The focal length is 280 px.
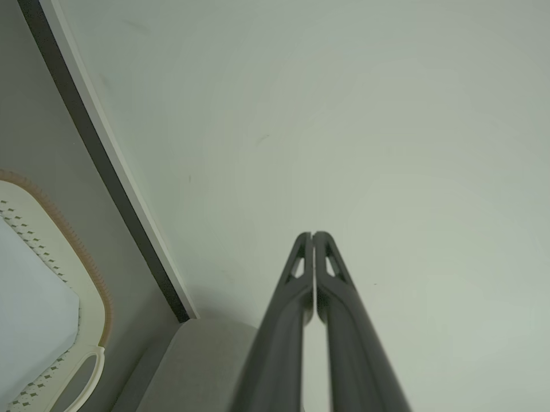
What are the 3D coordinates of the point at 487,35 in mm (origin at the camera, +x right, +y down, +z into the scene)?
(333, -270, 403)

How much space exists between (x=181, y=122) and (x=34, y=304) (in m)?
0.37

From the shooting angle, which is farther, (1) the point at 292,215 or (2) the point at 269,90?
(1) the point at 292,215

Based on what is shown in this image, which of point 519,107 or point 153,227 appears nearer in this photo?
point 519,107

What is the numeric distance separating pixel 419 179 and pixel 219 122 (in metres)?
0.41

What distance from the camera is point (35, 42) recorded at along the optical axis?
0.53 m

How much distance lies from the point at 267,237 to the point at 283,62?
1.226 feet

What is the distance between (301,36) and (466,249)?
56.8cm

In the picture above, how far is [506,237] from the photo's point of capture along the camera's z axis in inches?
22.25

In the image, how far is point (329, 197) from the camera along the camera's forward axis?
0.59 meters

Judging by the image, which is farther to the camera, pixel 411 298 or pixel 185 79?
pixel 411 298

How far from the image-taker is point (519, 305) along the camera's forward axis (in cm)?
65.0

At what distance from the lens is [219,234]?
0.69m

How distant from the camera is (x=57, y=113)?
56.6cm

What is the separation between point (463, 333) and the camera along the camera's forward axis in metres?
0.73

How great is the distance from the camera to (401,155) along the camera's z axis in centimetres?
52.1

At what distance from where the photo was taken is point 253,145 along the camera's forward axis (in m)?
0.56

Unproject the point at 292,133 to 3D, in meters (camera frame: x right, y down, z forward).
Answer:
(0.034, -0.138, 0.535)

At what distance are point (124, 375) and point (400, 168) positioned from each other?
2.490 ft

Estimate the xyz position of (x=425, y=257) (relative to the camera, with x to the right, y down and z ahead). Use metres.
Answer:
(0.363, 0.124, 0.631)

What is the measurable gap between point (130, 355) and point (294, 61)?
738 mm
